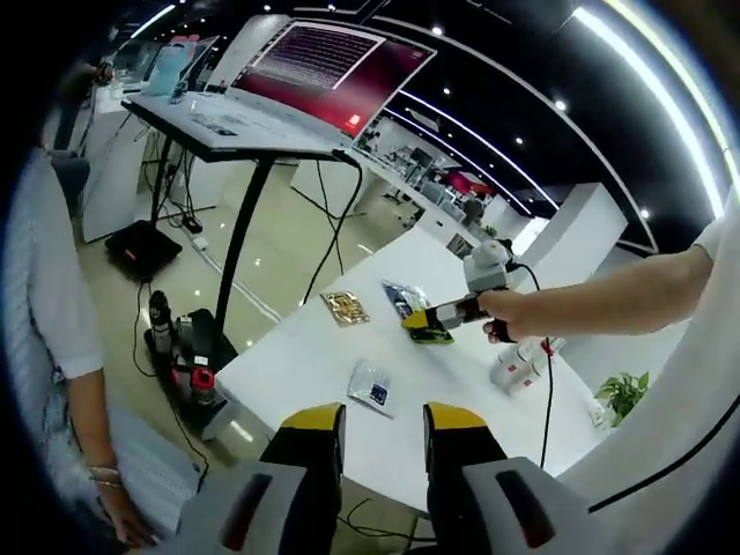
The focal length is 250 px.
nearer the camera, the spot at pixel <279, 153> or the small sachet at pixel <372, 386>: spot at pixel <279, 153>
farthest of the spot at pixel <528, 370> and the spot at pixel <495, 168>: spot at pixel <495, 168>
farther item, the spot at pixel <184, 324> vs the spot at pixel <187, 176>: spot at pixel <187, 176>
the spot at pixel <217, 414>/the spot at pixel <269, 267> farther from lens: spot at pixel <269, 267>
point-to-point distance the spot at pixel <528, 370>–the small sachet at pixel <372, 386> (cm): 35.6
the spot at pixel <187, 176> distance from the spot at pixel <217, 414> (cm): 146.9
